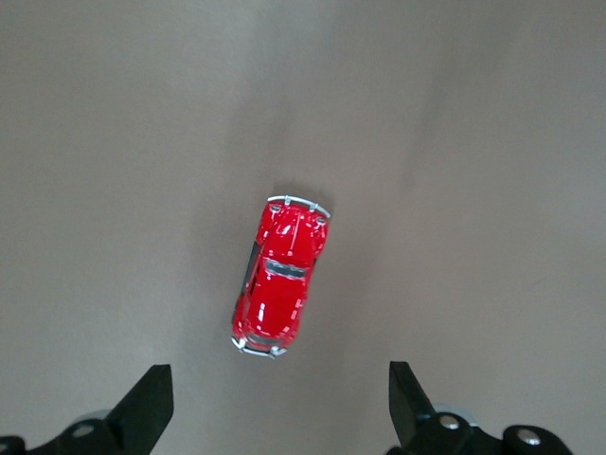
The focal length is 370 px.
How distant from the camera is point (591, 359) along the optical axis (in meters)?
0.323

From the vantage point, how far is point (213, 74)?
227 mm

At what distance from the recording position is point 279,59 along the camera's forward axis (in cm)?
23.0

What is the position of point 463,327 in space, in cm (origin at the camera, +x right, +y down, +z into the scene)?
(12.8, 7.8, 29.7)

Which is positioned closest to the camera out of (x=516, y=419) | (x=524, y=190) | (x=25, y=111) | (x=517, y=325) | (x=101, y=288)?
(x=25, y=111)

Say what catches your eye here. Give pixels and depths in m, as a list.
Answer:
- toy [280, 277]: 0.236 m

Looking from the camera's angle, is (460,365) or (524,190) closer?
(524,190)

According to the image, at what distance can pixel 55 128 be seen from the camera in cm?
22.3

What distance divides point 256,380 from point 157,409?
158mm

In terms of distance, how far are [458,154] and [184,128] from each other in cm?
18.9

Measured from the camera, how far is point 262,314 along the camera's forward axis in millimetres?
239

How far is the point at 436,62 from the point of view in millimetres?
243

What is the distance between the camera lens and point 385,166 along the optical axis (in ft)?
0.839

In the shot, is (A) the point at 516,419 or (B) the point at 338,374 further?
(A) the point at 516,419

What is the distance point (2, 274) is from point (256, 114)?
0.647 feet

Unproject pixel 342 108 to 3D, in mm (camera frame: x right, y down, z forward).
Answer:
(24, -81, 243)

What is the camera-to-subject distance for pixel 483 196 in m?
0.271

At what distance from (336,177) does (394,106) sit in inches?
2.41
